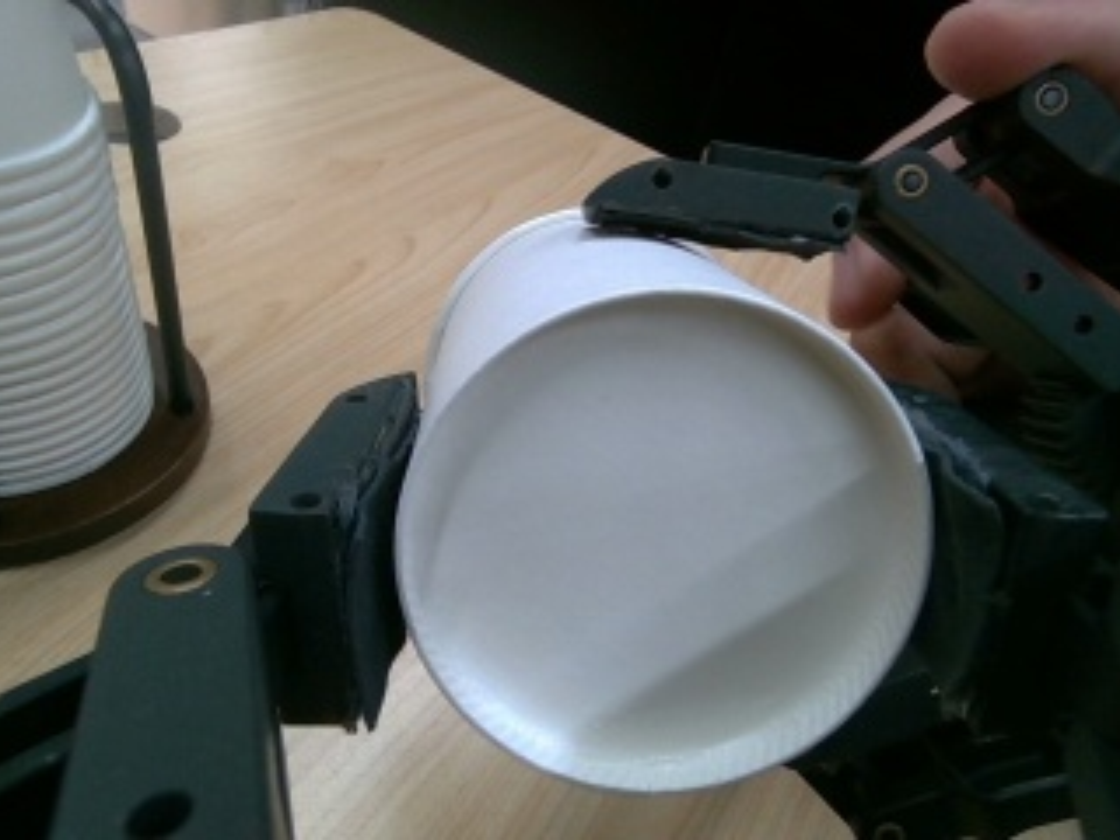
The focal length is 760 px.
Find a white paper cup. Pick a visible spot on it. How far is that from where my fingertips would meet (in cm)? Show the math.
Where the fingertips would meet: at (621, 470), depth ≈ 11.4 cm
White paper cup: at (666, 512), depth ≈ 8.1 cm
Forward = object depth - fingertip depth = 8.1 - 11.4 = -3.3 cm
Right of the fingertips ≈ 0.2 cm
Down from the fingertips ≈ 0.2 cm
Distance = sqrt(forward^2 + right^2 + down^2) = sqrt((-3.3)^2 + 0.2^2 + 0.2^2) = 3.3 cm
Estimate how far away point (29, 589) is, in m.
0.208
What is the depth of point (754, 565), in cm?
8.2
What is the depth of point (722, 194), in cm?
11.7
